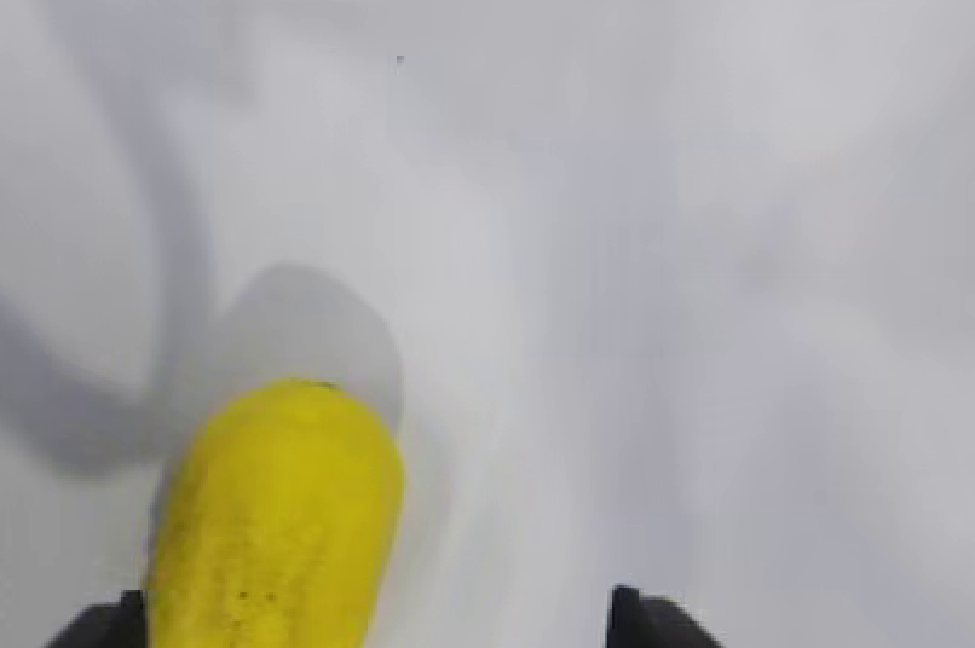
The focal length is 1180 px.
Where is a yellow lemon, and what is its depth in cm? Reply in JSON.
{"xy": [289, 484], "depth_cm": 22.5}
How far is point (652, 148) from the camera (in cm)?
27.1
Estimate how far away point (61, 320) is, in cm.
26.1
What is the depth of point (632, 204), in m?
0.270
